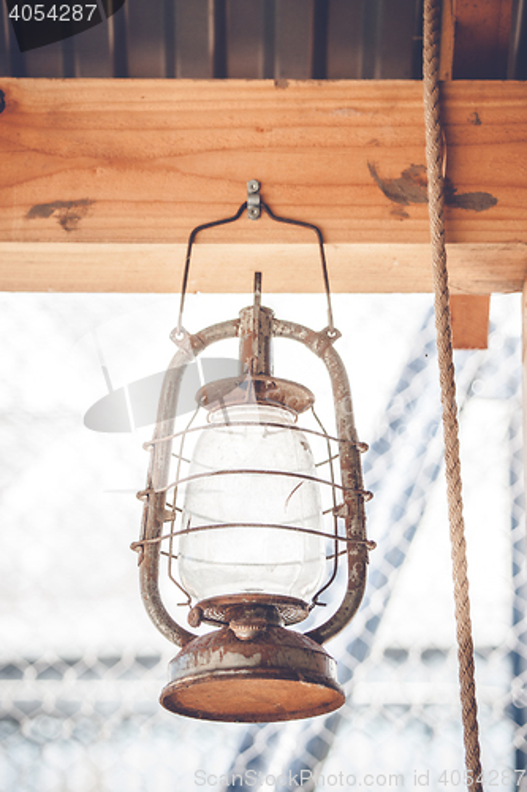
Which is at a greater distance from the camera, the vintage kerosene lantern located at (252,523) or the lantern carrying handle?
Looks like the lantern carrying handle.

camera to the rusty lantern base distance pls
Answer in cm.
Around 57.2 cm.

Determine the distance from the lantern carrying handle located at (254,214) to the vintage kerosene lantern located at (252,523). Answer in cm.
Somewhere around 24.3 cm.

